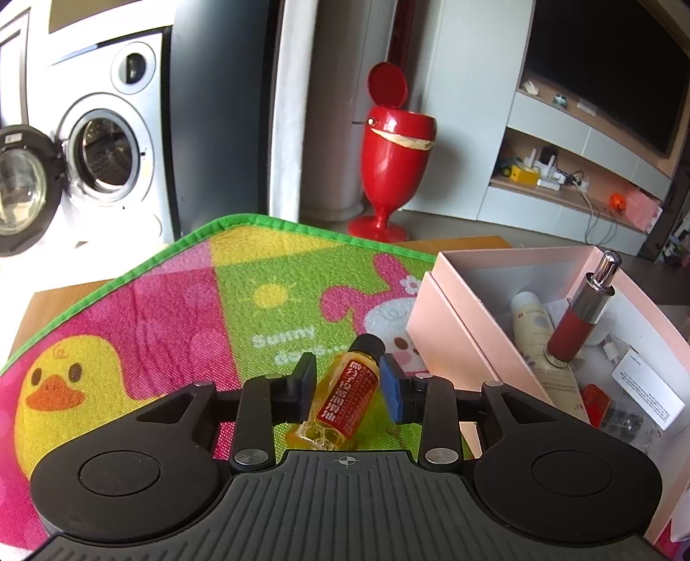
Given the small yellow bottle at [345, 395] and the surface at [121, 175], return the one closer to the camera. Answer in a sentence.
In the depth comparison of the small yellow bottle at [345, 395] and the surface at [121, 175], the closer one is the small yellow bottle at [345, 395].
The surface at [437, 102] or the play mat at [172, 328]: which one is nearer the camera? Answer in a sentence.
In this photo, of the surface at [437, 102] and the play mat at [172, 328], the one closer to the camera is the play mat at [172, 328].
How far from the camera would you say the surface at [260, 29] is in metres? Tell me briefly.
The depth of the surface at [260, 29] is 0.709m.
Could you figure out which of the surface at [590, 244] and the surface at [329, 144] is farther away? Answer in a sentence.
Checking the surface at [590, 244] against the surface at [329, 144], the farther from the camera turns out to be the surface at [590, 244].
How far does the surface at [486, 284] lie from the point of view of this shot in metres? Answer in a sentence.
The estimated depth of the surface at [486, 284] from the camera is 0.213m.
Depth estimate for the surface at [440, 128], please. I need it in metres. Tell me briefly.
The surface at [440, 128] sits 1.355m from the camera.
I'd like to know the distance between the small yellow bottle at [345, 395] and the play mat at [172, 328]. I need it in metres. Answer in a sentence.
Between the small yellow bottle at [345, 395] and the play mat at [172, 328], the distance is 0.128m.
